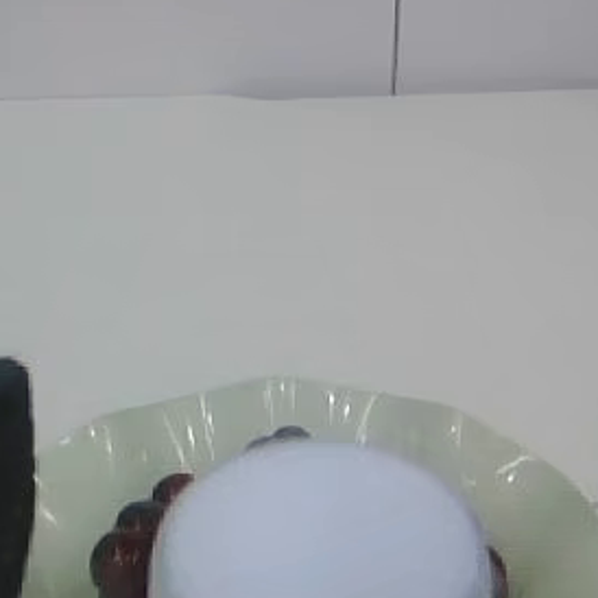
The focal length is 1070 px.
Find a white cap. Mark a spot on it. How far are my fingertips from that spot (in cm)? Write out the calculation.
Where the fingertips would meet: pixel (323, 428), depth ≈ 12.0 cm
White cap: pixel (319, 570), depth ≈ 11.7 cm
Forward = object depth − fingertip depth = 11.7 − 12.0 = -0.3 cm
Right of the fingertips ≈ 0.0 cm
Down from the fingertips ≈ 1.4 cm
Straight-line distance = √(forward² + right² + down²) = √((-0.3)² + 0.0² + 1.4²) = 1.4 cm
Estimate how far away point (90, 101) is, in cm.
93.6
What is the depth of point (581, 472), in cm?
46.1
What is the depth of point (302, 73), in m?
0.972
